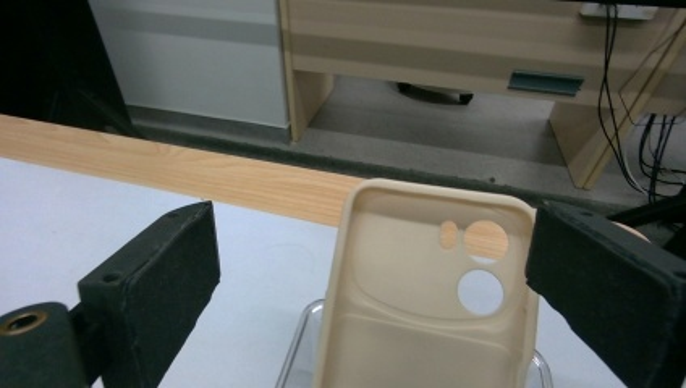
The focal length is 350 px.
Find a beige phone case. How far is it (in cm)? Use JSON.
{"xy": [421, 322], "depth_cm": 14.5}
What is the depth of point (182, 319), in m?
0.075
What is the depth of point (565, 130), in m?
1.541
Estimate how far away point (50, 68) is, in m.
1.192
